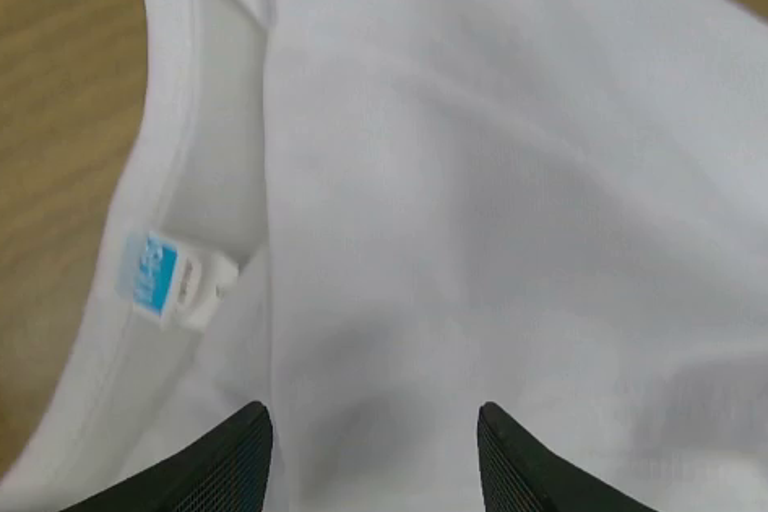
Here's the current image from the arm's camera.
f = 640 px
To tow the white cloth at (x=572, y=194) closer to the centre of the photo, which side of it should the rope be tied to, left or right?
Left

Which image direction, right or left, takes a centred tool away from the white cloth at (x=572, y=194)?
Left

